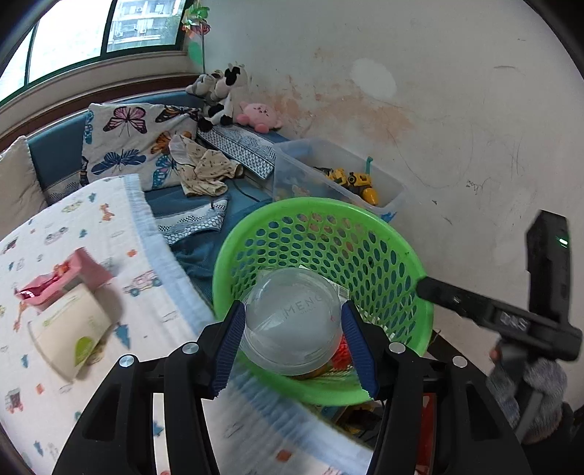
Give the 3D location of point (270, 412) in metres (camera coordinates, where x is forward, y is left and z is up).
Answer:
(0.154, 0.019, -0.152)

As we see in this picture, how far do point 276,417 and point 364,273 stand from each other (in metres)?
0.274

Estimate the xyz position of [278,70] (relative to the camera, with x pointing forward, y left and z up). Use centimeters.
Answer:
(87.9, 6.3, 81.1)

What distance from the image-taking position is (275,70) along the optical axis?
2.915ft

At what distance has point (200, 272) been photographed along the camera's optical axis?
23.24 inches

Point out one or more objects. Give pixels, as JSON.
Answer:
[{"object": "clear plastic dome lid", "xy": [292, 318]}]

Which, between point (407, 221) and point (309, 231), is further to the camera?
point (407, 221)

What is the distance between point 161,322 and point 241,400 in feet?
0.360

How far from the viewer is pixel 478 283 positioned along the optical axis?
0.665 meters

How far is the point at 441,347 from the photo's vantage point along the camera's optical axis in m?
0.868

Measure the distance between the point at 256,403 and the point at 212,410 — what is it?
0.132ft

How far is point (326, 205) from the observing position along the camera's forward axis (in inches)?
12.84

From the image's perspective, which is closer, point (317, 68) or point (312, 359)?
point (312, 359)

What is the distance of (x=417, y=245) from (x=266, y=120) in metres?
0.866

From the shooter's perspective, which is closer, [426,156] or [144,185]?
[426,156]

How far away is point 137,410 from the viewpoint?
42 millimetres

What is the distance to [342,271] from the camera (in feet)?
1.316

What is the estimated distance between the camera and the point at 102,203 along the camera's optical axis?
0.284 m
